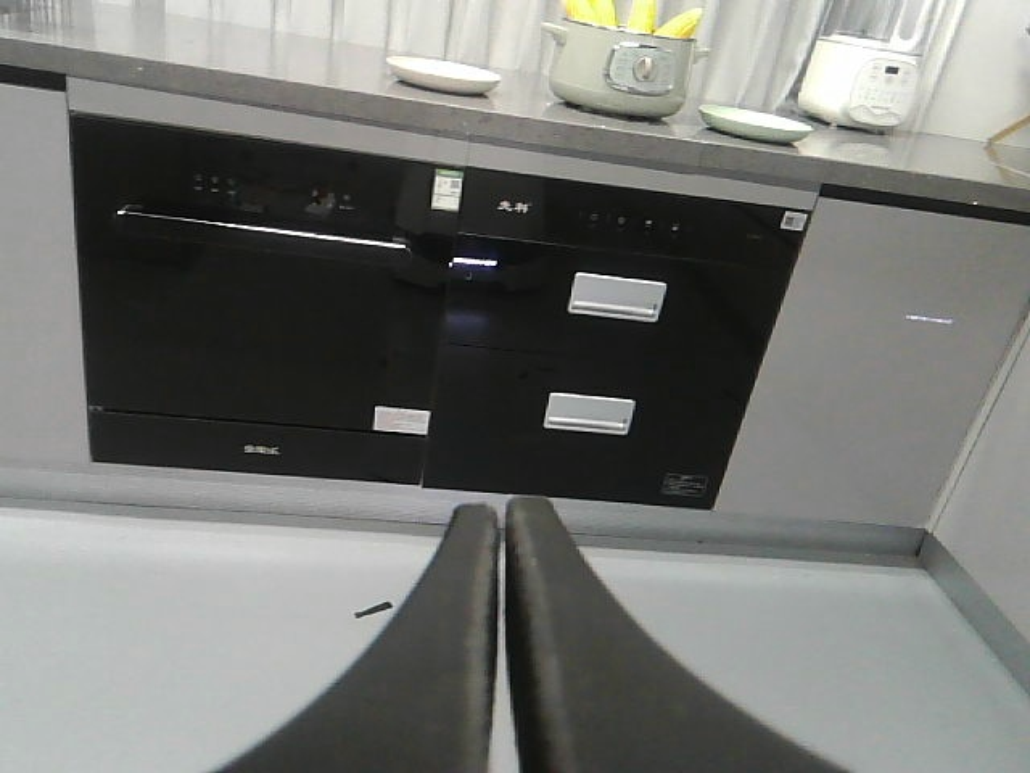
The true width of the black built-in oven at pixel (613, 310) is 2 feet.
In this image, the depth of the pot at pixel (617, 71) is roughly 5 feet.
